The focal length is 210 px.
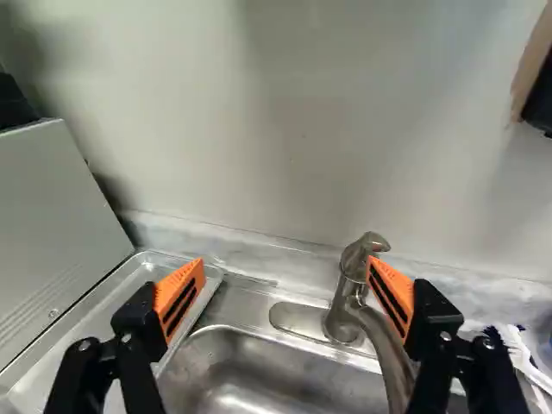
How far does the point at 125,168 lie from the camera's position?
433mm

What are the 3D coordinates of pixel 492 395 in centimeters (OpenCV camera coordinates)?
(8.5, 7.3, 7.9)

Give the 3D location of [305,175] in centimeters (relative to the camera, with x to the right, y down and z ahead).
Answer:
(3.7, -6.6, 33.5)

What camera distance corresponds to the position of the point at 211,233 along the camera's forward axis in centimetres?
44.5

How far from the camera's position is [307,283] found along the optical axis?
0.432 meters

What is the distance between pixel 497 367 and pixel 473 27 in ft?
0.964

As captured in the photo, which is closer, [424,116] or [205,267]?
[424,116]

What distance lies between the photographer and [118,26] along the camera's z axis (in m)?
0.280

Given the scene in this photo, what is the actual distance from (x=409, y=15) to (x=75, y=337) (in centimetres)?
66.3

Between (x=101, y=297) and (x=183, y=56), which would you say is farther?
(x=101, y=297)

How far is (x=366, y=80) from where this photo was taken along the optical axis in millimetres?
245

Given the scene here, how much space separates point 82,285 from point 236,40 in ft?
1.626

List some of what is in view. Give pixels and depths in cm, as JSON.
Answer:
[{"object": "faucet", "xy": [350, 297], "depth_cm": 27.4}, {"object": "metal tray", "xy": [97, 314], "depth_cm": 38.4}]

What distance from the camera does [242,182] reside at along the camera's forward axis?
1.231ft

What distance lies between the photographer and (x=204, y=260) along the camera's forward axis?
48.1cm

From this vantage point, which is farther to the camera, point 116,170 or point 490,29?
point 116,170

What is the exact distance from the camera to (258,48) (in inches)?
10.03

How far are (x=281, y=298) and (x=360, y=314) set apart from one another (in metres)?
0.213
